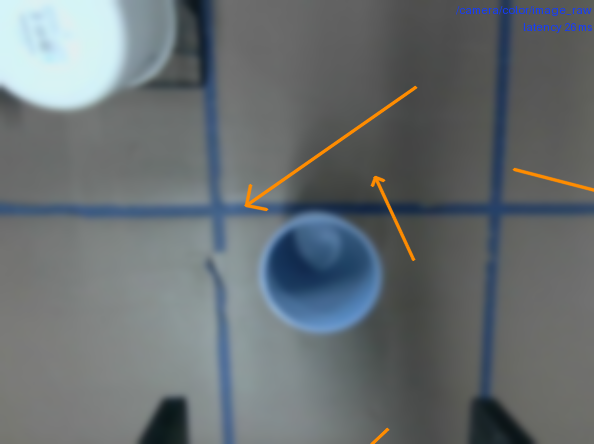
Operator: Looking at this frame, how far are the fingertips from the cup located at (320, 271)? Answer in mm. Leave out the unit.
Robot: 232
